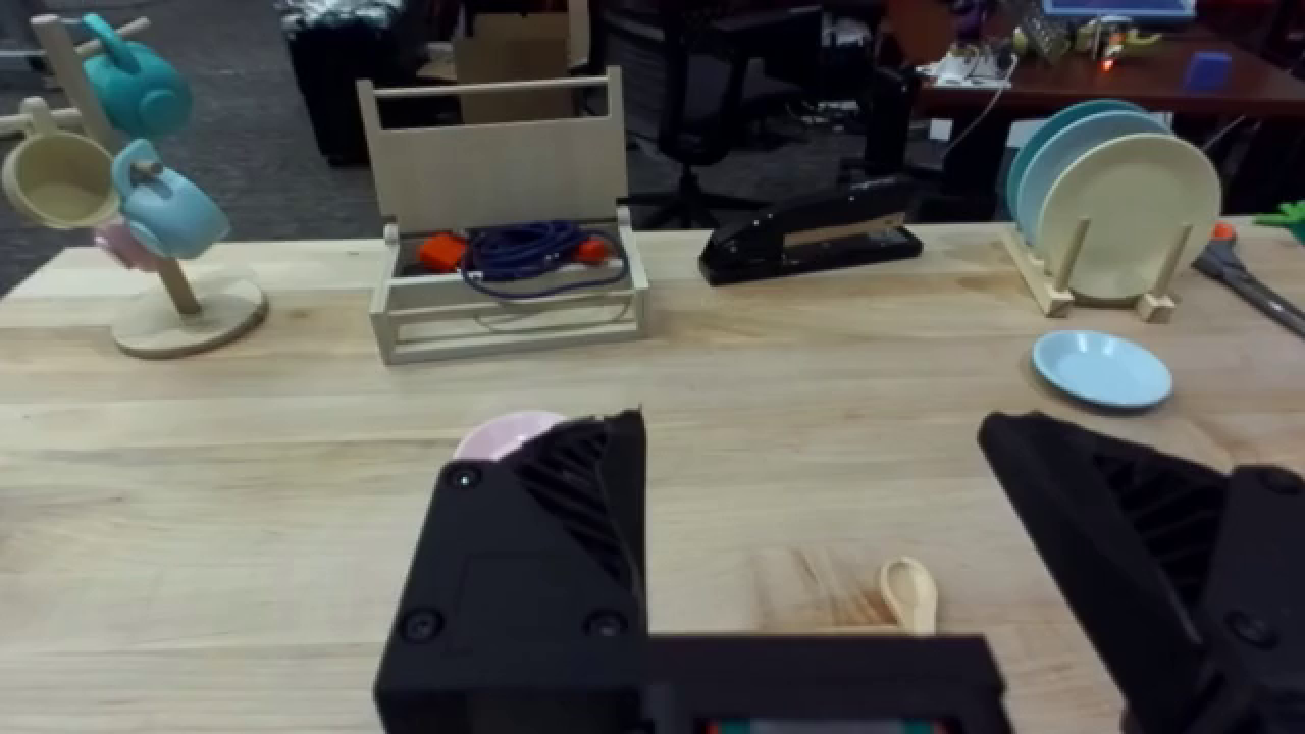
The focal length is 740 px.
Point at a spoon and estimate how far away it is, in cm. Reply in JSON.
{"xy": [908, 588], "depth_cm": 34.9}
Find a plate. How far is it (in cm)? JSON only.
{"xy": [1138, 184], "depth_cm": 50.2}
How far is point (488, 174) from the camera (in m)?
0.545
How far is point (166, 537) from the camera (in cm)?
38.3
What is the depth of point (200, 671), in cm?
32.2
